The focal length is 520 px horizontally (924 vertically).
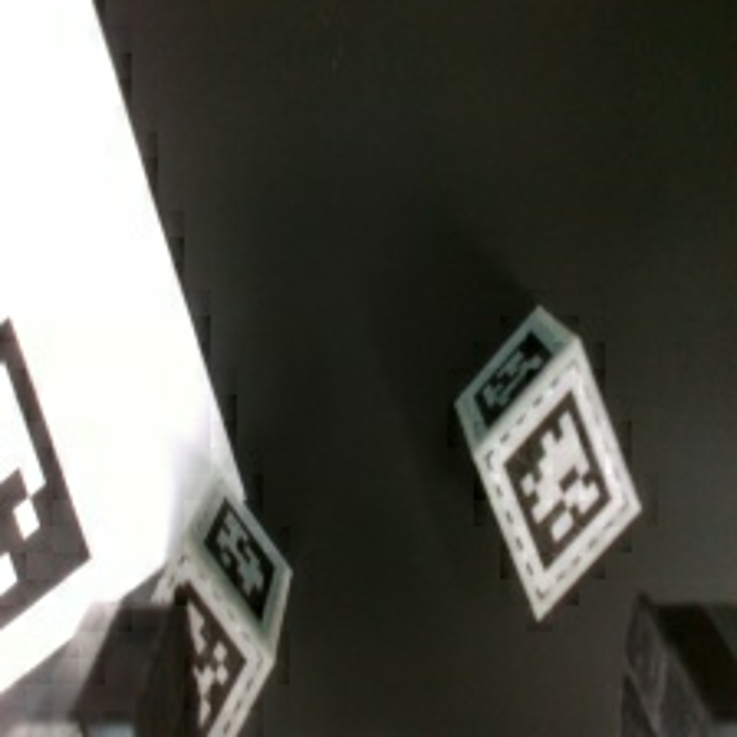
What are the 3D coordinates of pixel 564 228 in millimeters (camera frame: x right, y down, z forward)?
(56, -22, 154)

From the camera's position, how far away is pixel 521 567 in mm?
134

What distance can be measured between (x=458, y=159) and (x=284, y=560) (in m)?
0.088

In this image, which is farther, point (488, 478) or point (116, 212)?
point (116, 212)

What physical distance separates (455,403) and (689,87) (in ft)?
0.275

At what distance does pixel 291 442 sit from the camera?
16.2 centimetres

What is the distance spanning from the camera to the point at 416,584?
0.549 feet

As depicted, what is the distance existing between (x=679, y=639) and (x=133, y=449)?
14.8cm

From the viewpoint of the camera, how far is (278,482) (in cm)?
16.4

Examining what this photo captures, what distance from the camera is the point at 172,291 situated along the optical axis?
0.157m

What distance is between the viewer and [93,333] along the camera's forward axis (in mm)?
158

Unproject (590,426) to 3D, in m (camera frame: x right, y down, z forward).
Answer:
(0.054, 0.009, 0.129)

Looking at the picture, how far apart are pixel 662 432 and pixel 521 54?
7.9cm

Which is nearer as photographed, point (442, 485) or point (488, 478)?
point (488, 478)

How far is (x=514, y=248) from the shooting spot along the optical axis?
155mm

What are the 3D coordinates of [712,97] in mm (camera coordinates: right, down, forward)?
(98, -43, 150)

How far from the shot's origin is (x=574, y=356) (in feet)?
0.417

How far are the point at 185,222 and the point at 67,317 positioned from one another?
0.040 meters

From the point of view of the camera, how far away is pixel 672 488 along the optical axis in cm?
16.3

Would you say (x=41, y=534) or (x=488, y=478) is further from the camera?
(x=41, y=534)

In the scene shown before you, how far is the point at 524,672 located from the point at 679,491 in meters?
0.058
